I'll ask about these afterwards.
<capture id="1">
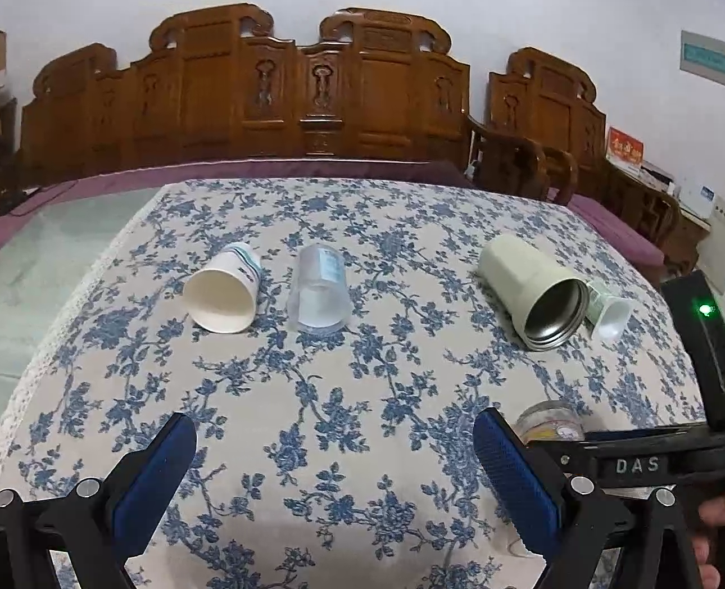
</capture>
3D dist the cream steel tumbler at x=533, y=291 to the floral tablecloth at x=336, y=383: 8.1 inches.
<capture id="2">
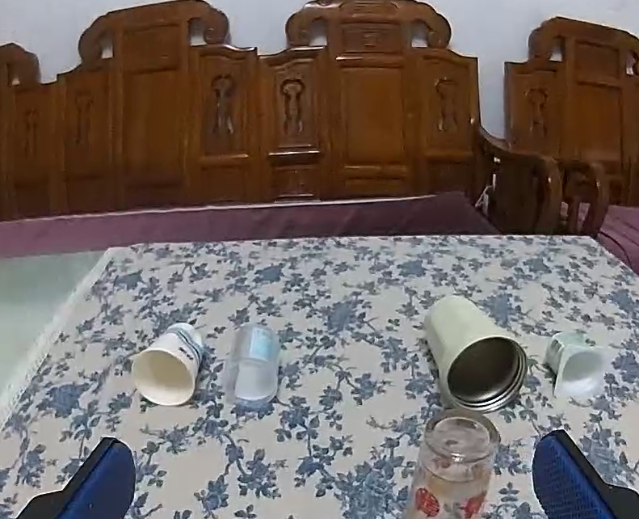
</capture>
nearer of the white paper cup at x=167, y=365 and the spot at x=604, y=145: The white paper cup at x=167, y=365.
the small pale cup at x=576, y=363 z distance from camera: 19.3 inches.
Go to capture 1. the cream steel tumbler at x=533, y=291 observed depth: 12.1 inches.
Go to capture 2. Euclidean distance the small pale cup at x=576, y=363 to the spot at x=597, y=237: 32.0 inches.
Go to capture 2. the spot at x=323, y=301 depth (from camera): 28.0 inches.
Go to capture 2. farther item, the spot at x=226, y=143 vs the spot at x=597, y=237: The spot at x=226, y=143.
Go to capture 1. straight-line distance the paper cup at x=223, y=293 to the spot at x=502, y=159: 39.7 inches.
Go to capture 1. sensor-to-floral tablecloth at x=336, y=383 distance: 11.1 inches.
